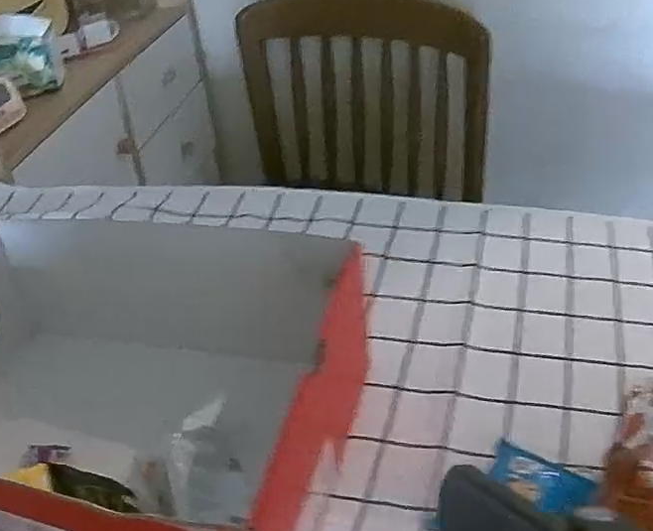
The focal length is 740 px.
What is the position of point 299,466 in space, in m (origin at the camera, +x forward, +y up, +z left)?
(0.342, -0.095, 0.012)

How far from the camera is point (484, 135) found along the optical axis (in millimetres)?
1116

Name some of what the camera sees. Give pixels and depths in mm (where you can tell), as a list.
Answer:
- clear wrapper (205, 467)
- sideboard (73, 92): 916 mm
- black packet (89, 486)

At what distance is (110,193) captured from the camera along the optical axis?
72.0cm

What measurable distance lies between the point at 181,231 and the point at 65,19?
779mm

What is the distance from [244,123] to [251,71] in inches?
4.85

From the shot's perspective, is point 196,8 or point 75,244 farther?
point 196,8

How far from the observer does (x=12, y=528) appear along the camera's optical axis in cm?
34.3

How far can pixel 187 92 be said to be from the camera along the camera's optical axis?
4.011ft

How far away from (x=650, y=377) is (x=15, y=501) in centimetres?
40.0

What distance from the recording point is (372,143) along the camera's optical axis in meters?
1.27

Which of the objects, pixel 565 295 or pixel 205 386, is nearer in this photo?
pixel 205 386

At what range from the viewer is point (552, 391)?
46.6 centimetres

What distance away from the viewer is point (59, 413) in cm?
48.0

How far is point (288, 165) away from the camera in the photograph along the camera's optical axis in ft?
4.43

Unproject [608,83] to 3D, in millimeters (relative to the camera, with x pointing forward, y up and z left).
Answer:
(1154, 303, -481)

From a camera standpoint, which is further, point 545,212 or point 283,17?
point 283,17

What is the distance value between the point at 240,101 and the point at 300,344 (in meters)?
0.91
